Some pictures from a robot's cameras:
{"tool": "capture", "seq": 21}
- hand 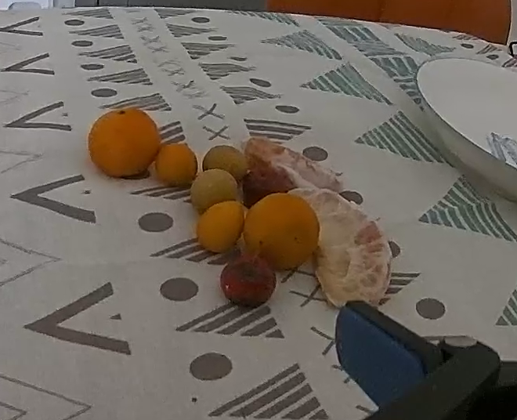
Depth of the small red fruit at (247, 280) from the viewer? Approximately 27.2 centimetres.
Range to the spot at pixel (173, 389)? Approximately 23.3 centimetres.
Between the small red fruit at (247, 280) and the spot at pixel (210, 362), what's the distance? Somewhere around 4.4 centimetres.
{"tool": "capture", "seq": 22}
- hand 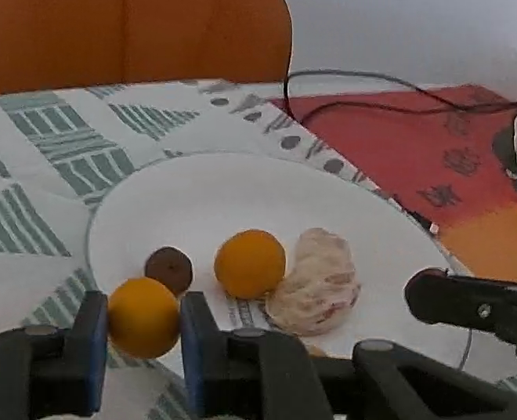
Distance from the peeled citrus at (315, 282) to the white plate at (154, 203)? Close to 10.1 centimetres.
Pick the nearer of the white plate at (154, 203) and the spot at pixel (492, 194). Going with the white plate at (154, 203).
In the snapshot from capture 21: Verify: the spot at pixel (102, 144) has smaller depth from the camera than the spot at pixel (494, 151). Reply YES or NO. YES
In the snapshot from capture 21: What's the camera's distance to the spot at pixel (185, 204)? 32.8 centimetres, roughly.
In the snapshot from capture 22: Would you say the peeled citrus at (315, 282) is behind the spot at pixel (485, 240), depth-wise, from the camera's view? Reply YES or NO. NO
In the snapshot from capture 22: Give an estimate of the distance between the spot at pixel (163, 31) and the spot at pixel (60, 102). approx 35.7 centimetres
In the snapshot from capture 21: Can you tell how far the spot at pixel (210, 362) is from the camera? 24.9 centimetres from the camera.
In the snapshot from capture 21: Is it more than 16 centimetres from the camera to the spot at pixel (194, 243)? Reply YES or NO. YES
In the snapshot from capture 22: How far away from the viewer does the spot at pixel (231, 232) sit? I'd say 35.8 centimetres.
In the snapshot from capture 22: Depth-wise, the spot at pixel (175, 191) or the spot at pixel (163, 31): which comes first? Should be the spot at pixel (175, 191).
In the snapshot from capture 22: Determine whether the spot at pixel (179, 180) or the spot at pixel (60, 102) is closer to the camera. It's the spot at pixel (179, 180).
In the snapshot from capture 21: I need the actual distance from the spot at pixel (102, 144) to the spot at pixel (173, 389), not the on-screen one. Around 15.4 centimetres, point to point.
